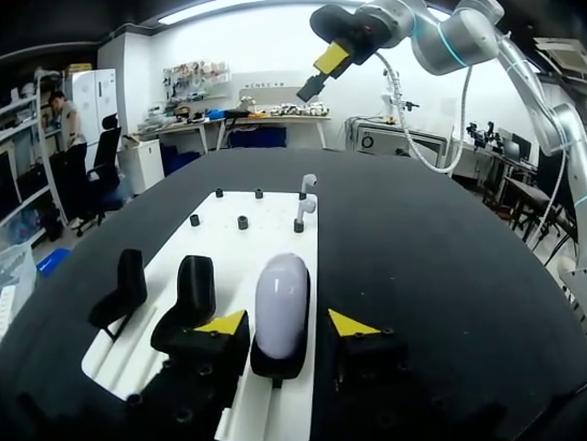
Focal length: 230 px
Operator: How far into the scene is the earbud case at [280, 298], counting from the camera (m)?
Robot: Approximately 0.095 metres.
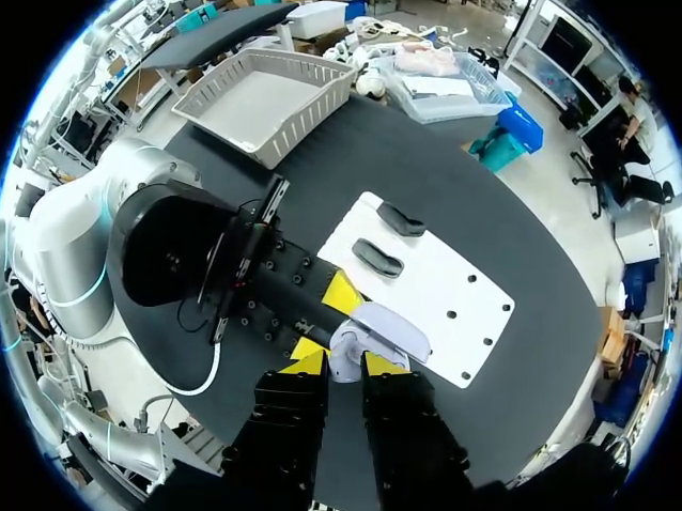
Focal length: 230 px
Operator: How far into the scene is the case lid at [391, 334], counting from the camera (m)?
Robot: Approximately 0.100 metres.
